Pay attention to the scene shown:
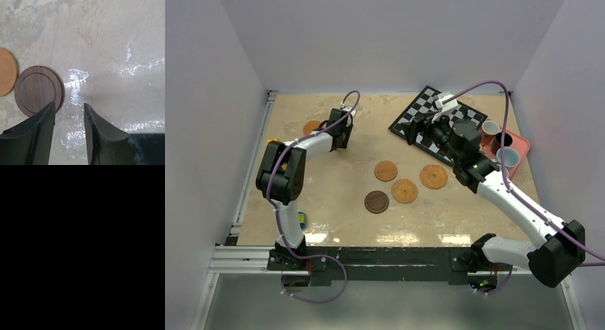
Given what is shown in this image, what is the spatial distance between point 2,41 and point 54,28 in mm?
104

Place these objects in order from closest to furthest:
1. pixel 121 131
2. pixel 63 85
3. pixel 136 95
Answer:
1. pixel 121 131
2. pixel 136 95
3. pixel 63 85

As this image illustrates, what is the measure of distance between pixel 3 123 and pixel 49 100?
4.27 inches

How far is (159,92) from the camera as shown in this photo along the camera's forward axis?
191mm

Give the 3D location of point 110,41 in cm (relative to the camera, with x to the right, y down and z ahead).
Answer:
(4.1, -6.1, 20.2)

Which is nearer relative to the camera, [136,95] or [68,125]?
[136,95]

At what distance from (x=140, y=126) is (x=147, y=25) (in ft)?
0.474

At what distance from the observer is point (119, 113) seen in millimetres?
201

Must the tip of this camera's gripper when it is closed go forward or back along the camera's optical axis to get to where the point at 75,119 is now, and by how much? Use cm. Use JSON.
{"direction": "forward", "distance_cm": 6.7}

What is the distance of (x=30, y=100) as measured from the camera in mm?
222

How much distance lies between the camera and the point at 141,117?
19.6 centimetres

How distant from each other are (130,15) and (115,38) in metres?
0.038

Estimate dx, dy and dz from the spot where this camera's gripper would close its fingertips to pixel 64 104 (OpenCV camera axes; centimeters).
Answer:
(-1.4, 0.9, 7.0)

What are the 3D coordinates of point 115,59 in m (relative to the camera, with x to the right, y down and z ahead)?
(0.049, -0.034, 0.201)

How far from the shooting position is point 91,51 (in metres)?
0.207

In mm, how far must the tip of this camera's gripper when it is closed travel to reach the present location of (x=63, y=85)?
74

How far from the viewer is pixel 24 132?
0.069m

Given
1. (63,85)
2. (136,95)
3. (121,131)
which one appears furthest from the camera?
(63,85)

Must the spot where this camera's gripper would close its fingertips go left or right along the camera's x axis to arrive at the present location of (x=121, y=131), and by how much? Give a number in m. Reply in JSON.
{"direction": "right", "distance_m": 0.036}

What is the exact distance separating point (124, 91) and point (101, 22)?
0.360 ft

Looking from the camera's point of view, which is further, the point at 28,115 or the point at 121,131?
the point at 28,115

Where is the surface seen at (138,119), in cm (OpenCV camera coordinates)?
(8.2, 5.4, 19.6)

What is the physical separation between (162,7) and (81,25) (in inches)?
4.51

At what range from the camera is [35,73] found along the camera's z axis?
8.64 inches

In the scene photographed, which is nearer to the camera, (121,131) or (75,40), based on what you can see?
(121,131)

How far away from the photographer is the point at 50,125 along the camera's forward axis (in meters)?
0.113

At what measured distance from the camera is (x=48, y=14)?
0.220 m
